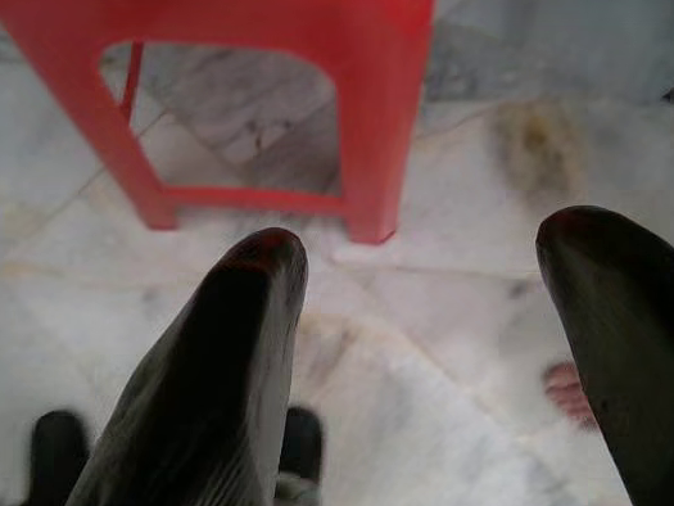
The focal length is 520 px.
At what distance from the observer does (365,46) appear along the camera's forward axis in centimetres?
28.4

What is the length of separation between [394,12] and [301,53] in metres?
0.06

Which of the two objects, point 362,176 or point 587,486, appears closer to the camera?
point 362,176

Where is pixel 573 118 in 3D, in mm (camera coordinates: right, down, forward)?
(345, -196, 746)

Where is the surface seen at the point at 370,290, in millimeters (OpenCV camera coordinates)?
(43, 49, 665)

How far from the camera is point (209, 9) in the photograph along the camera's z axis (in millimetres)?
253

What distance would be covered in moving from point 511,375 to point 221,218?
0.42 meters

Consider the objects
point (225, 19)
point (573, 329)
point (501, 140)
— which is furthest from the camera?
point (501, 140)

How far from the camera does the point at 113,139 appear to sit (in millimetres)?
440

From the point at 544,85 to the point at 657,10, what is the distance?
0.968 feet

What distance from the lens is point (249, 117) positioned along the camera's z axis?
700mm

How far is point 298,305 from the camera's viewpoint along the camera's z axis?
9.2cm

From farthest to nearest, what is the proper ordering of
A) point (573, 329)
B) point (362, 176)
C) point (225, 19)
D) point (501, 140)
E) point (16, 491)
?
point (501, 140), point (16, 491), point (362, 176), point (225, 19), point (573, 329)

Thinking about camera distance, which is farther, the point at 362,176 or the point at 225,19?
the point at 362,176

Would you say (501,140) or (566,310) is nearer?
(566,310)

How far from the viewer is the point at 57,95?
0.38m

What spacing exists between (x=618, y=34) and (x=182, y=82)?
0.69 meters

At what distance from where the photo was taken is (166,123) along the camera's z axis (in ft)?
2.28

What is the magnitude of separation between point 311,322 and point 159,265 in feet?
0.68

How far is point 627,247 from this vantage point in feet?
0.25

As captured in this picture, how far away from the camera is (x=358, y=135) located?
39.4 cm

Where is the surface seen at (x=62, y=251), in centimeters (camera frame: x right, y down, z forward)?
(-35.0, -0.2, 65.9)

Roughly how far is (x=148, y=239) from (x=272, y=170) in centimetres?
18.4
